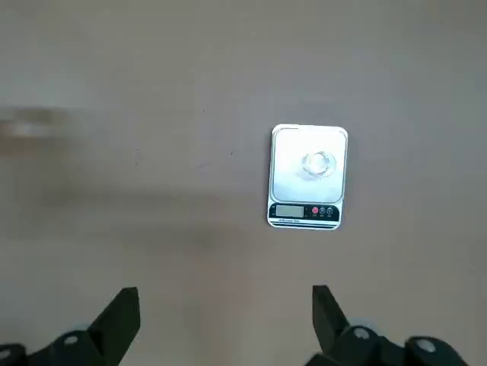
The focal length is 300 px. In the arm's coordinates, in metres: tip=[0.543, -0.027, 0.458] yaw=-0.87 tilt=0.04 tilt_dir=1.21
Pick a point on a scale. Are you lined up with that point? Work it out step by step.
Scale: pixel (308, 154)
Going straight down, the gripper lands at: (245, 193)
Gap right in the picture ≈ 0.122 m
Gap up in the picture ≈ 0.076 m
Picture right, in the arm's axes = (cos(yaw), sin(yaw)) = (cos(-0.87), sin(-0.87)) = (0.645, -0.764)
Picture up, in the arm's axes = (-sin(yaw), cos(yaw)) = (0.764, 0.645)
Move = gap right * picture right + gap up * picture up = 0.122 * (0.645, -0.764) + 0.076 * (0.764, 0.645) = (0.137, -0.044) m
Goal = tip + move = (0.543, -0.027) + (0.137, -0.044) = (0.680, -0.071) m
Distance to move = sqrt(0.137^2 + (-0.044)^2) = 0.144 m
Lined up (within 0.02 m)? 0.144 >= 0.02, so no
